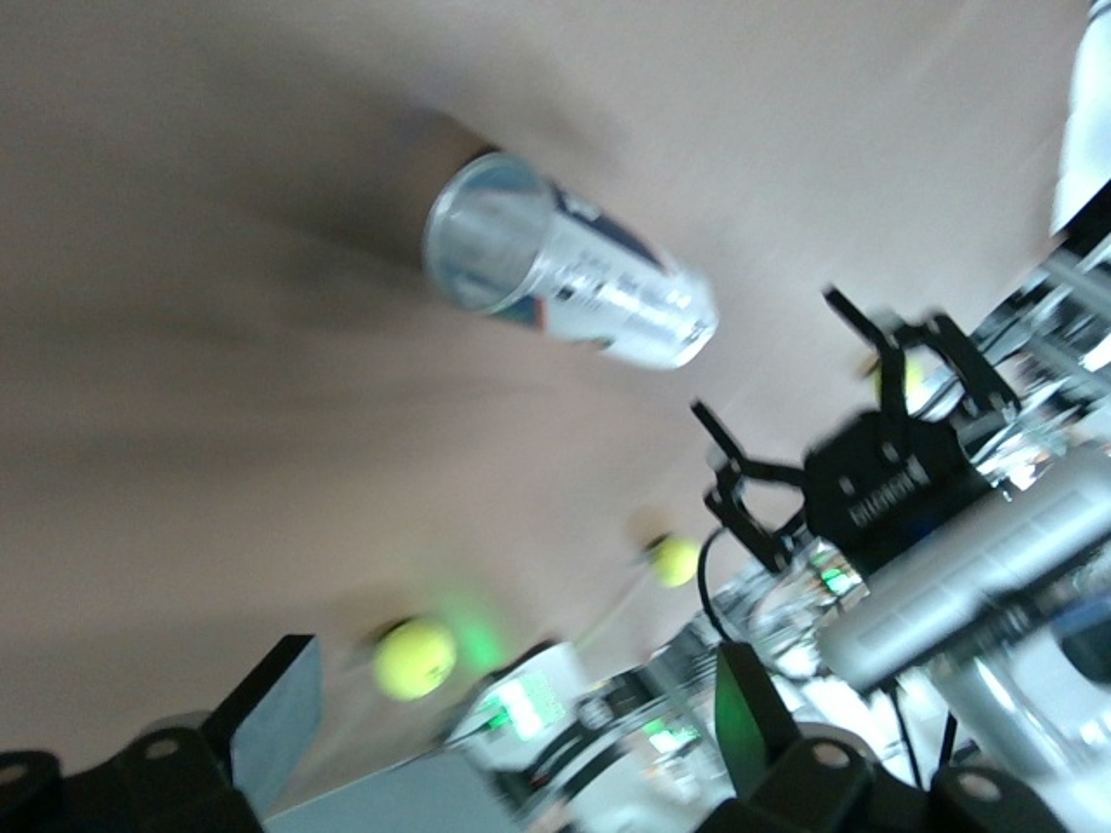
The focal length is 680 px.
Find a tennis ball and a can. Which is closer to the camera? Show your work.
Tennis ball: pixel (414, 658), depth ≈ 60.6 cm
Can: pixel (518, 250), depth ≈ 31.1 cm
Compare the depths: 31.1 < 60.6
Answer: can
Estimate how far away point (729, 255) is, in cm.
54.6
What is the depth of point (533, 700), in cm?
91.4
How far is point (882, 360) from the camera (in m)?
0.39
